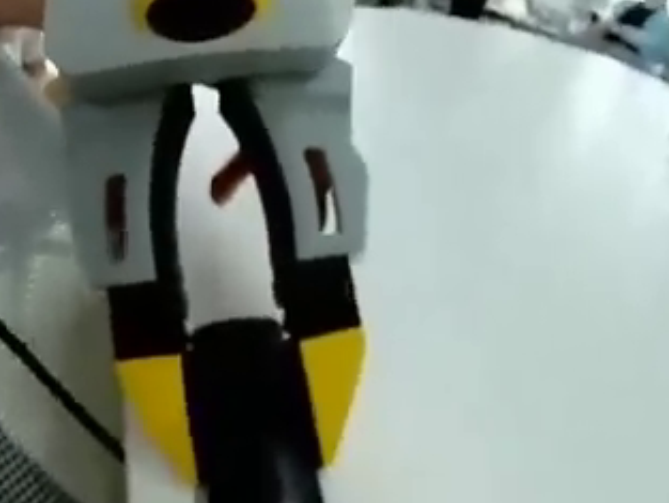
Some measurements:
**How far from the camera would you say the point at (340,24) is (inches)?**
About 4.1 inches

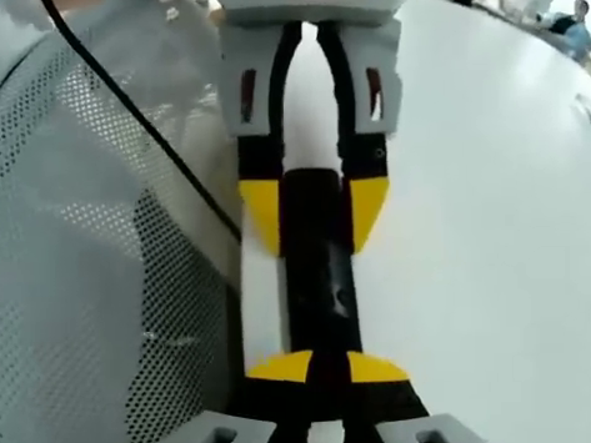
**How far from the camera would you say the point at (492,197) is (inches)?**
About 6.8 inches

